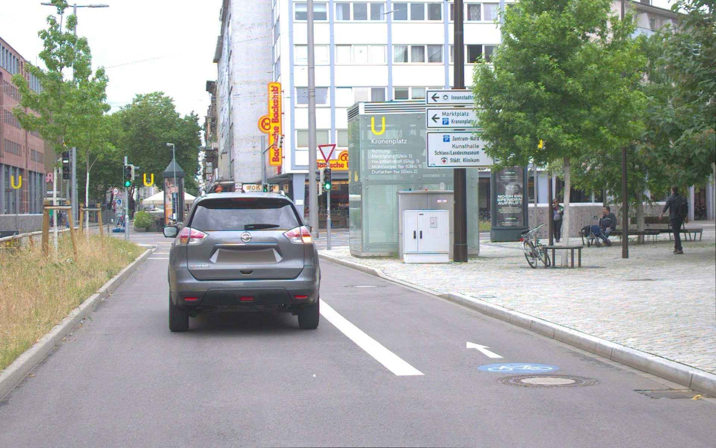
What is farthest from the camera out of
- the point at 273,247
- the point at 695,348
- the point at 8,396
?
the point at 273,247

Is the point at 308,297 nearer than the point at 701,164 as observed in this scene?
Yes

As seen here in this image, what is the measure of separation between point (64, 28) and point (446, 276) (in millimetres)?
9679

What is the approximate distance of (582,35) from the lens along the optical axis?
1176 inches

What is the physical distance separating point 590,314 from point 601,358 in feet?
12.6

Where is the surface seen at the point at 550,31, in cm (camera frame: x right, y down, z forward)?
(450, -430, 2951)

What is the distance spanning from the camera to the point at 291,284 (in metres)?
14.4

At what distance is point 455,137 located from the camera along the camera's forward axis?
33.0 meters

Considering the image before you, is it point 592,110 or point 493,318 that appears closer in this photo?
point 493,318

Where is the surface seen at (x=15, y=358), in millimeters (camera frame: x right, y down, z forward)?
(-3078, 1253, 11559)

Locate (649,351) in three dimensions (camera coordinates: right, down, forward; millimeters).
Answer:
(2868, 1282, 12486)

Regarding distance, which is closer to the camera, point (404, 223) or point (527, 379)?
point (527, 379)

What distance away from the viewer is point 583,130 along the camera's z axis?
2858 centimetres

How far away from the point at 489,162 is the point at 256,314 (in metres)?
19.1

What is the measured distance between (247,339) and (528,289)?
8.98m

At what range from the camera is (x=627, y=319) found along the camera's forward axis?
16.1 m

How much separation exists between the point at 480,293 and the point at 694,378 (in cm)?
1165

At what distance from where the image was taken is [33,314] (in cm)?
1415

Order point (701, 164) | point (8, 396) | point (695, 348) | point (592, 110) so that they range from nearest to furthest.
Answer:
point (8, 396) → point (695, 348) → point (592, 110) → point (701, 164)

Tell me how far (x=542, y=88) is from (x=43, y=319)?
16.6 m

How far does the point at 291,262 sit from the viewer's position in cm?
1452

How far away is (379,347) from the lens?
46.1 ft

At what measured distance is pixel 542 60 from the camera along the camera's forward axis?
28.7m
